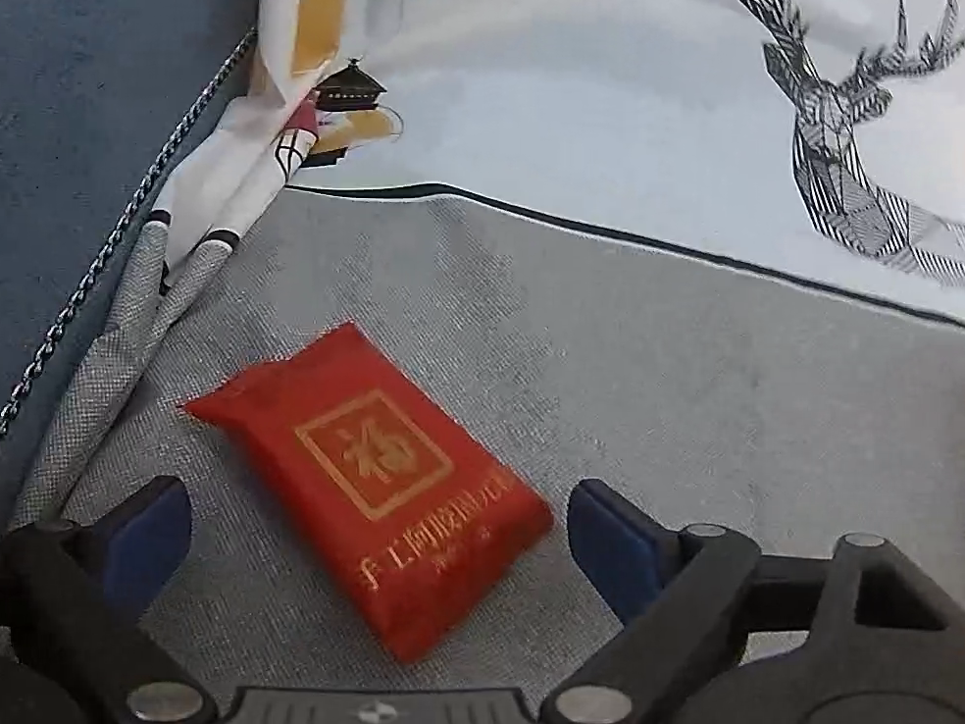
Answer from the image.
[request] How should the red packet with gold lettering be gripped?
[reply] Gently, across its narrower sides
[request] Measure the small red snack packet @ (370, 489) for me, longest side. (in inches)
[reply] 2.9
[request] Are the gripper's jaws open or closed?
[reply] The gripper is open.
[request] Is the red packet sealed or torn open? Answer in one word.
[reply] Sealed
